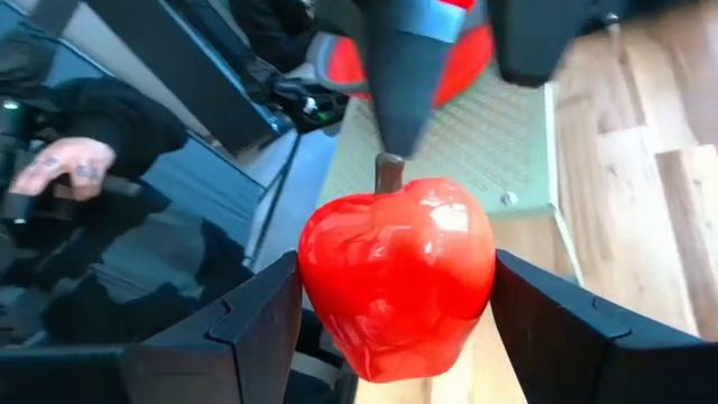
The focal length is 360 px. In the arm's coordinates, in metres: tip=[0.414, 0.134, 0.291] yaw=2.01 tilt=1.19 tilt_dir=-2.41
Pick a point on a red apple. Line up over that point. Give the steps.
Red apple: at (395, 275)
Spot straight below the gripper: (401, 263)
Offset right in the image ≈ 0.009 m
Offset up in the image ≈ -0.016 m
Image right, in the arm's axes = (cos(yaw), sin(yaw)) = (cos(2.01), sin(2.01)) = (-0.425, 0.905)
Image up, in the arm's axes = (-sin(yaw), cos(yaw)) = (-0.905, -0.425)
Move = offset right × image right + offset up × image up = 0.009 × (-0.425, 0.905) + (-0.016) × (-0.905, -0.425) = (0.011, 0.015) m
Goal = tip + move = (0.414, 0.134) + (0.011, 0.015) = (0.425, 0.149) m
Distance to move = √(0.011² + 0.015²) = 0.019 m
Lined up before the move (within 0.02 m)? 0.019 < 0.02, so yes
